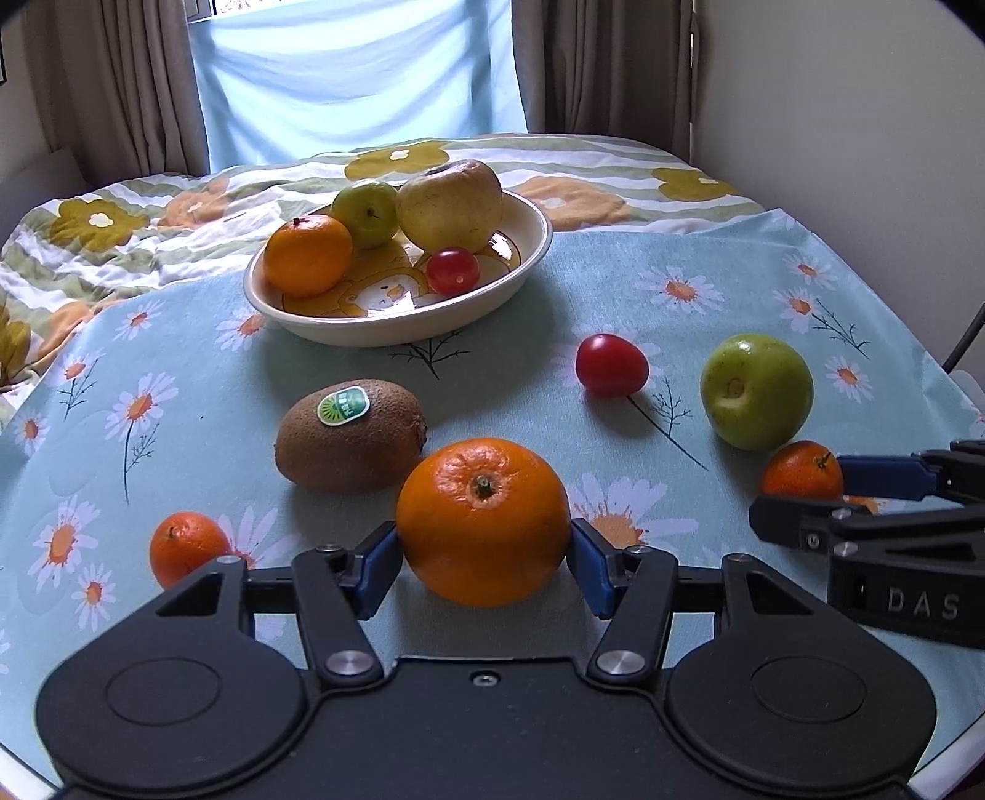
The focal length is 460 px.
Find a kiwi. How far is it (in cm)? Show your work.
Location: (349, 434)
Edges: (350, 380), (350, 495)
Span in pixels = 495 - 380 = 115 px
Physical span ≈ 4.6 cm
Distance from the camera = focal length · physical span / span in pixels = 460 · 4.6 / 115 = 18.4 cm
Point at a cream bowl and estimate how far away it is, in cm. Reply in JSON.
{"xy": [345, 327], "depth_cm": 21.1}
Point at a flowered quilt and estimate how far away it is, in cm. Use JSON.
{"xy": [124, 228], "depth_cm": 86.6}
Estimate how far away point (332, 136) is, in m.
1.30
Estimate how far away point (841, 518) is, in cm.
10.7
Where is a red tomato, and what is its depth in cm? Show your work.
Location: (611, 364)
Edges: (612, 334), (612, 397)
Span in pixels = 397 - 334 = 63 px
Physical span ≈ 3.0 cm
Distance from the camera = focal length · physical span / span in pixels = 460 · 3.0 / 63 = 21.9 cm
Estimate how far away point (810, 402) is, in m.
0.17
